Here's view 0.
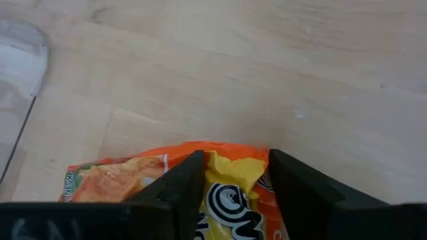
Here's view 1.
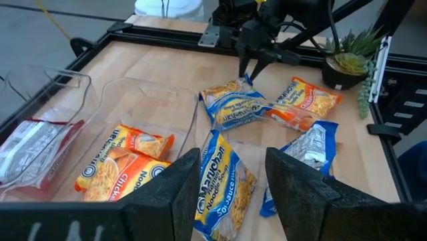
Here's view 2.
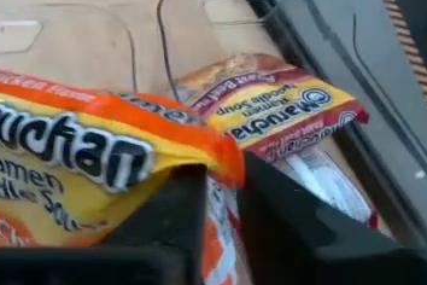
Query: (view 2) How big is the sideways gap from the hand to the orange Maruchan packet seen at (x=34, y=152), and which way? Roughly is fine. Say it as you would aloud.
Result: five centimetres left
